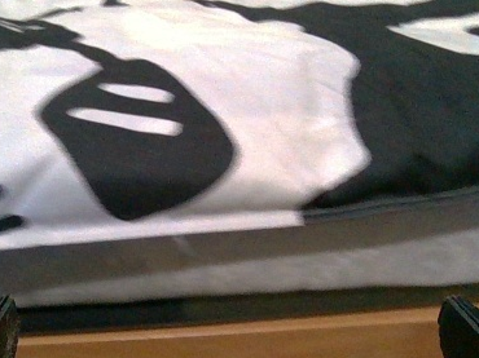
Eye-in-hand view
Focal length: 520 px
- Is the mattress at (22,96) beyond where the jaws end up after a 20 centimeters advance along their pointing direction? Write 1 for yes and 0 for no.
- 0
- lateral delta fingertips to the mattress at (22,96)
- 7.5 centimeters to the left.
